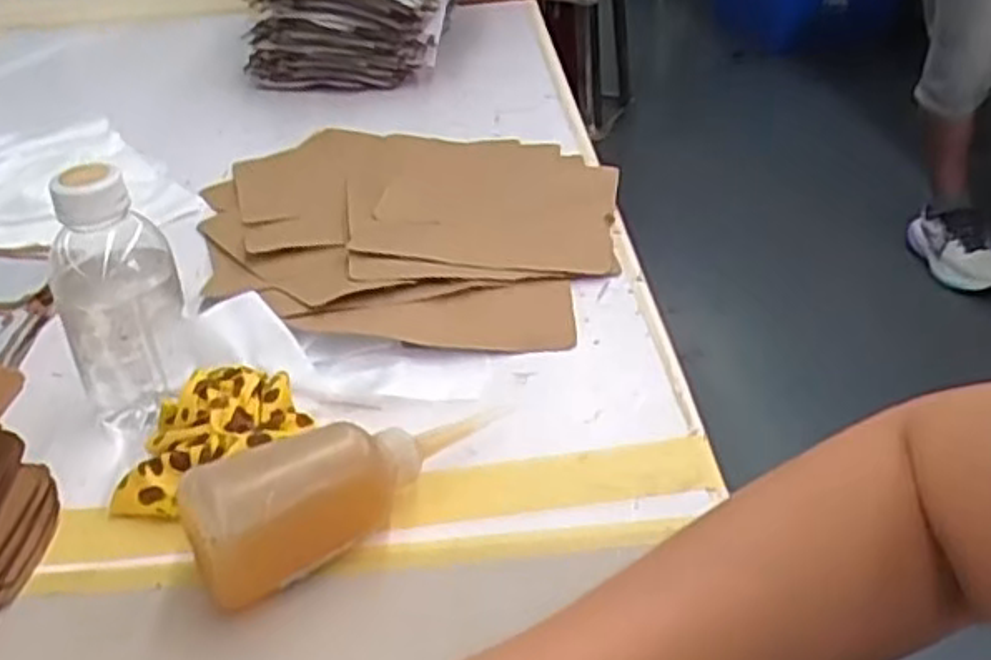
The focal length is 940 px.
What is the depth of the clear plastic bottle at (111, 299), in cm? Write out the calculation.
Edge pixels: (82, 164), (147, 431)
Real size: about 16.0 cm
Apparent size = sqrt((147 - 82)^2 + (431 - 164)^2) = 275 px
Distance = focal length * real size / apparent size = 940 * 16.0 / 275 = 54.7 cm
